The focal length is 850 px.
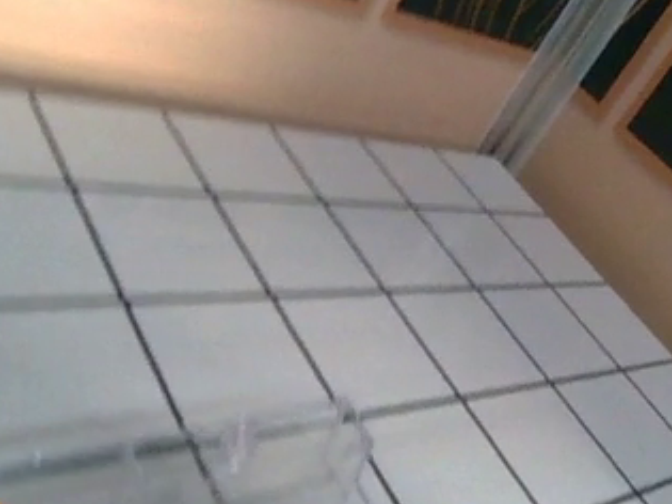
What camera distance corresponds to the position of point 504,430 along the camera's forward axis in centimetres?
54.8

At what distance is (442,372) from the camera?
0.57m

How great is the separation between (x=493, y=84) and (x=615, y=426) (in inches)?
16.41

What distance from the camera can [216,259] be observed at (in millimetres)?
548

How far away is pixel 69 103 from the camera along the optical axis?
24.00 inches

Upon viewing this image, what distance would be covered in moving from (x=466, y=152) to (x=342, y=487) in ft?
1.67

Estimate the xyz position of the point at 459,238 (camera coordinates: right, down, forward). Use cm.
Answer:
(10.8, -1.2, 72.6)

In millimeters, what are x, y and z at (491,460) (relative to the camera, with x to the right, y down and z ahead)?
(97, 129, 518)

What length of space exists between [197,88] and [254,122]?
0.06 metres

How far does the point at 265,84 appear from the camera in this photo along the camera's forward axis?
73.5 centimetres

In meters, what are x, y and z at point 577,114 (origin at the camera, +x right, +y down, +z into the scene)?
(0.262, -0.149, 0.894)

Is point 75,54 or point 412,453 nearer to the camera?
point 412,453

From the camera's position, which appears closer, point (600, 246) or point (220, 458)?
point (220, 458)

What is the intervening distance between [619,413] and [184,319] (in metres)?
0.34

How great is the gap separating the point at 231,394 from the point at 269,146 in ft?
0.93

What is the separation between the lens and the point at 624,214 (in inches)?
33.25

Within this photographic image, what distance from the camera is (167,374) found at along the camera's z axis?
0.46 meters

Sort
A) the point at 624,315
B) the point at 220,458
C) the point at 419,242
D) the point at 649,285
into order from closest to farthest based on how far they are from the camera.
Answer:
the point at 220,458 → the point at 419,242 → the point at 624,315 → the point at 649,285

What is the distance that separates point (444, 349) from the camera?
0.59 m

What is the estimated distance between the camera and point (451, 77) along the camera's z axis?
848mm

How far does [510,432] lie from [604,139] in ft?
1.41

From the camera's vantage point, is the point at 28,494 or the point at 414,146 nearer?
the point at 28,494

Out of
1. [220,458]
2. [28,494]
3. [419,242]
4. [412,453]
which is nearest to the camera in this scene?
[28,494]
